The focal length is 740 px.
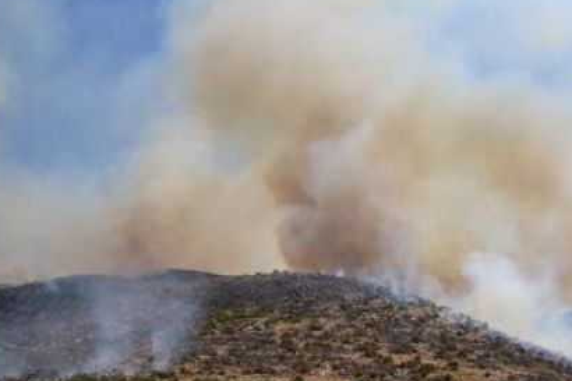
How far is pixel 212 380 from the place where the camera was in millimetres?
35344

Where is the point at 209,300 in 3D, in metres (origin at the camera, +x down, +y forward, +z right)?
(7.97, 53.18, -5.41)

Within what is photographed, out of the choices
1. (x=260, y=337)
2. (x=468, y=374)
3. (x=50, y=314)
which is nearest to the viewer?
(x=468, y=374)

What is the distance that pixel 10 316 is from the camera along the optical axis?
5296cm

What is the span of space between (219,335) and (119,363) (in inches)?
254

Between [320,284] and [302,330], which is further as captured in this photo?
[320,284]

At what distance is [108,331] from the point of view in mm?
48146

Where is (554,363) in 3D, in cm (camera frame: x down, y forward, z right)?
(965, 3977, 1495)

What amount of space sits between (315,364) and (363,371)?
2798mm

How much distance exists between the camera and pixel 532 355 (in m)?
40.8

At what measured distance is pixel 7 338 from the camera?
48298mm

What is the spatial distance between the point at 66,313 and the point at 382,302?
22.3m

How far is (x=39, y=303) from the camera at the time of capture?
55278 mm

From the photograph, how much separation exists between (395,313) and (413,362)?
361 inches

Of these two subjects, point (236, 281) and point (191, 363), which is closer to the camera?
point (191, 363)

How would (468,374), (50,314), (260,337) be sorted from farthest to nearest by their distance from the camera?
(50,314) → (260,337) → (468,374)

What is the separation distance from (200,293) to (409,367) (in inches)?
888

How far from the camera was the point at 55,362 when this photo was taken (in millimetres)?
42614

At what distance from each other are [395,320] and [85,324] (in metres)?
20.7

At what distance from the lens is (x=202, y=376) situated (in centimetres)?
3682

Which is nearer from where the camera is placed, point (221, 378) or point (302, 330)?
point (221, 378)

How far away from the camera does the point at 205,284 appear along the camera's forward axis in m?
58.2

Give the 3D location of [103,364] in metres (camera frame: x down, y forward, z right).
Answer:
(9.63, 40.93, -9.96)
